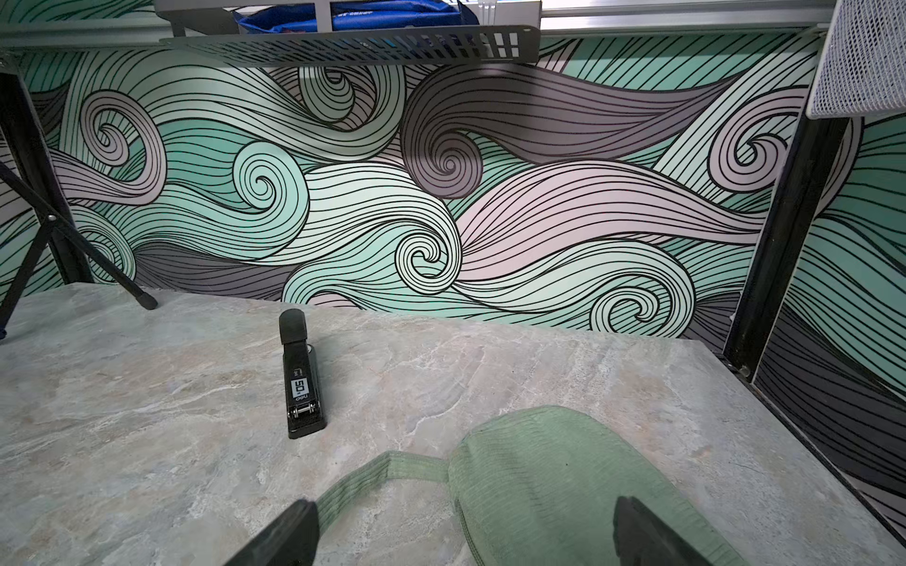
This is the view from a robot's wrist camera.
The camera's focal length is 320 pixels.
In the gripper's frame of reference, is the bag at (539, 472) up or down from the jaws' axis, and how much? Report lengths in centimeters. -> 15 centimeters down
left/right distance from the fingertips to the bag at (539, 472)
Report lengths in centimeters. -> 6 centimeters right
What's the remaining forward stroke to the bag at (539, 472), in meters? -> 0.10 meters
